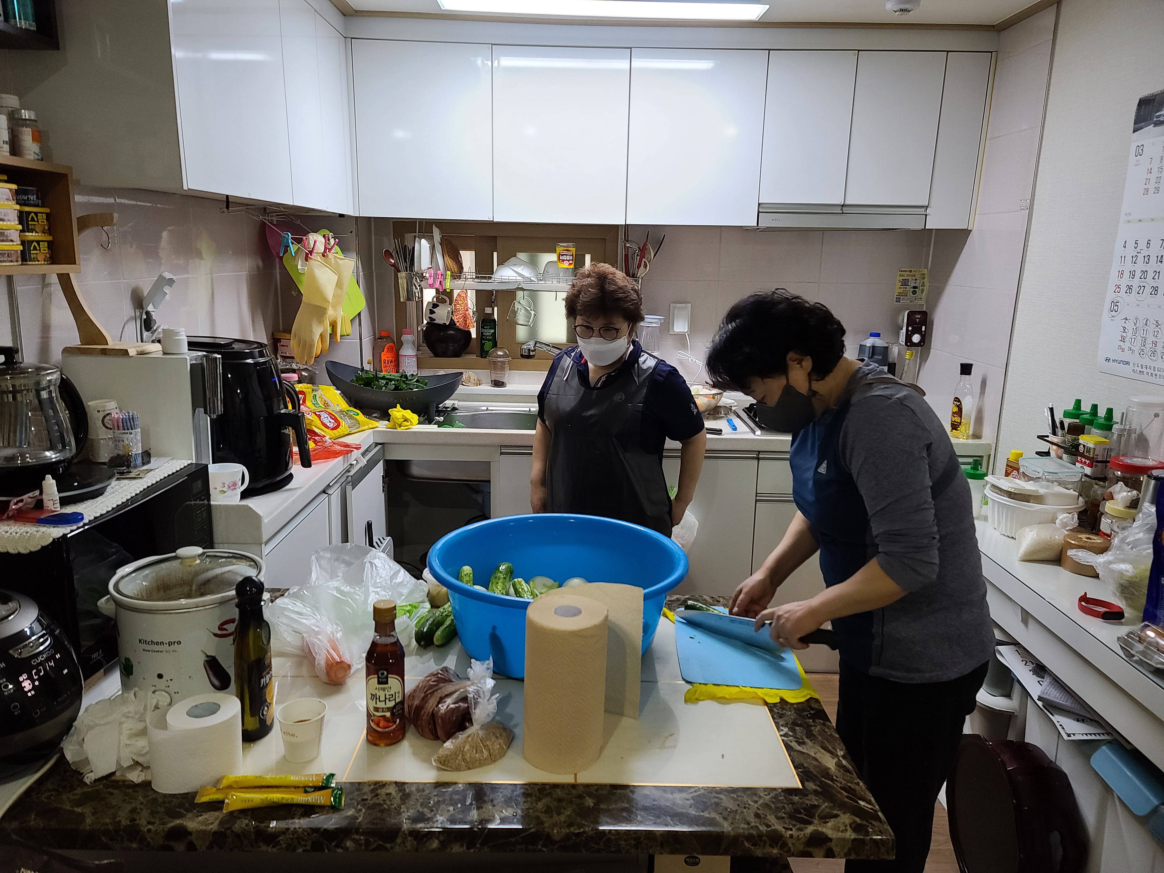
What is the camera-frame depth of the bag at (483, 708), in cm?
124.7
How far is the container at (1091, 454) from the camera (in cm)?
196.5
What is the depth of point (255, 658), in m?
1.251
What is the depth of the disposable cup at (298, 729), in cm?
126.1
